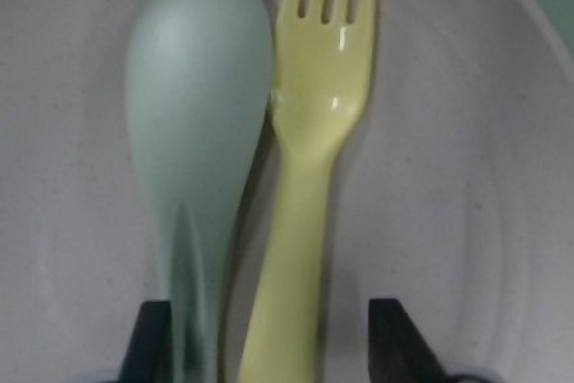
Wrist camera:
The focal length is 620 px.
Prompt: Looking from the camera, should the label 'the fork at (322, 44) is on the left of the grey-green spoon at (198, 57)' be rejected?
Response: yes

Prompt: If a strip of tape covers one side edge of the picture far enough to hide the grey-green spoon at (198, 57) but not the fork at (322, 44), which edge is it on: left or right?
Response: left

